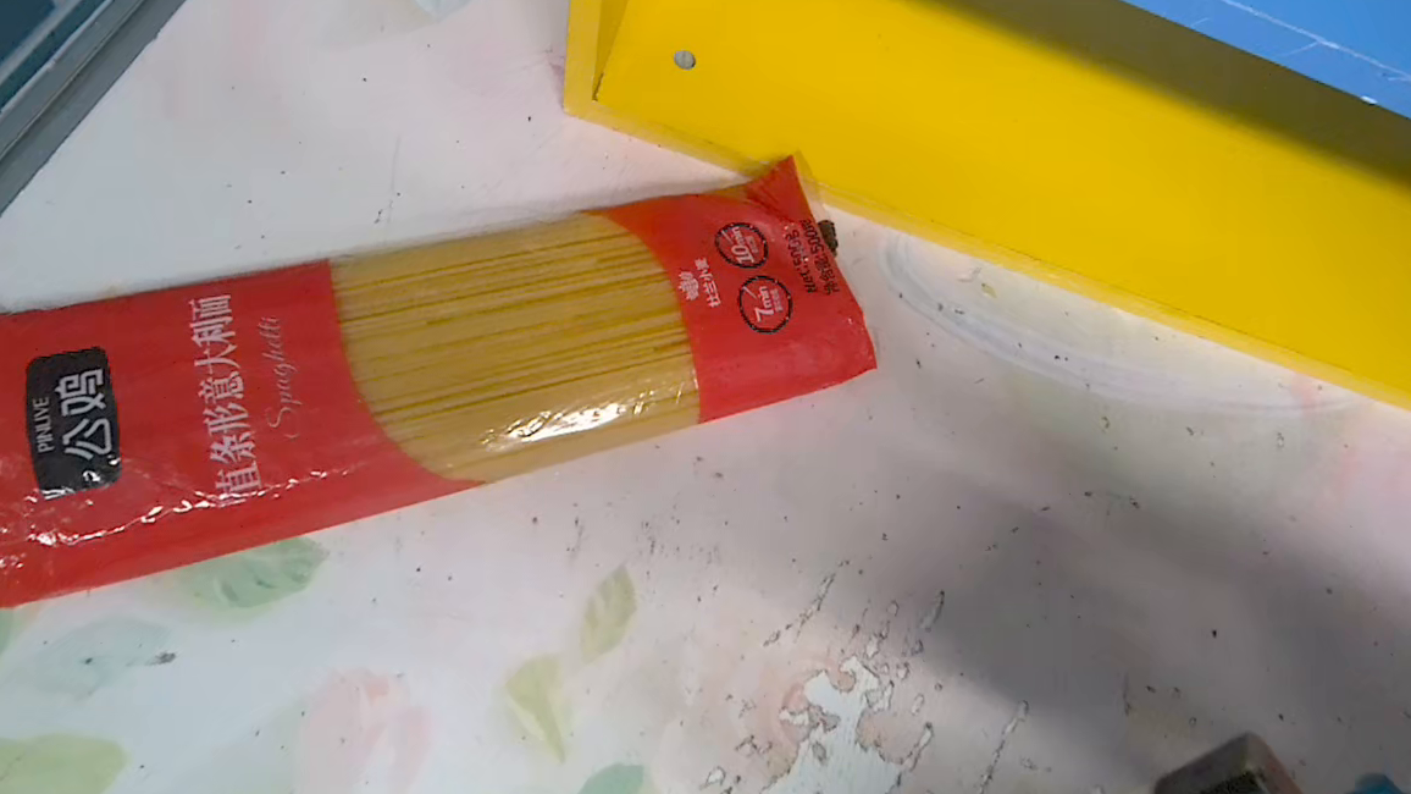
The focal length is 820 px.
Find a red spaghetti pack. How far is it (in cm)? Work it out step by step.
Pixel: (400, 386)
Endpoints: (380, 254), (427, 499)
Size in the image = √((427 - 380)² + (499 - 254)²) = 249 px
Actual size ≈ 8.1 cm
Depth = focal length × actual size / size in the image = 820 × 8.1 / 249 = 26.7 cm
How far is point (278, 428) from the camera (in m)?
0.253
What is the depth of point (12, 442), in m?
0.236
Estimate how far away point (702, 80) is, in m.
0.361
